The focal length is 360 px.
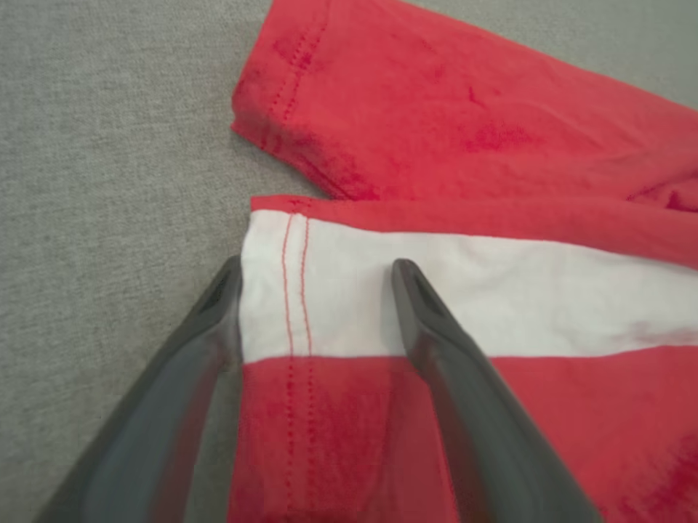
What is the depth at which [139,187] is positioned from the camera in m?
0.104

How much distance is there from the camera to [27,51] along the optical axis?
0.342 feet

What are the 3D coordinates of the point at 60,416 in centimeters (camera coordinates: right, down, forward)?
(-7.2, 3.9, 8.1)

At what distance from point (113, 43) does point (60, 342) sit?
10.7 cm

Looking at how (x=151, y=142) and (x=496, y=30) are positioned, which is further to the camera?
(x=496, y=30)

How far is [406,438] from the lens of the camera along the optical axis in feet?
0.315

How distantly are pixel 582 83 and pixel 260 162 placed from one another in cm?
15.9

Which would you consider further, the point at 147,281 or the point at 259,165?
the point at 259,165

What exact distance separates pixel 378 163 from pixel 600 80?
14.2 centimetres

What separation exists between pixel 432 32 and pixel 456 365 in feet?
0.437

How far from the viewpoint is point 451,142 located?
0.447ft

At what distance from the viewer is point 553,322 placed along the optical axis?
120 millimetres

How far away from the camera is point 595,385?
0.398ft

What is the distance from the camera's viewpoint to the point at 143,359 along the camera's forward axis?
0.091 meters

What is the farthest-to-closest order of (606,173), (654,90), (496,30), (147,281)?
1. (654,90)
2. (496,30)
3. (606,173)
4. (147,281)

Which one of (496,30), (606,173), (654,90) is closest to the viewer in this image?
(606,173)

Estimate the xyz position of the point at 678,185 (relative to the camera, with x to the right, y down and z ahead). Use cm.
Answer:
(13.7, -3.2, 15.7)

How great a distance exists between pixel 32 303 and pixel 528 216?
0.498 ft

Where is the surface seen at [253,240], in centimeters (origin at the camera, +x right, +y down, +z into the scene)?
(-2.8, -0.6, 10.0)

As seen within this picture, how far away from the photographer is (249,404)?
88mm

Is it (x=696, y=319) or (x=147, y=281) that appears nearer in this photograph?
(x=147, y=281)

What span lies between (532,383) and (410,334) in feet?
0.170

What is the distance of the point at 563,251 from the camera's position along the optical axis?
0.126 meters
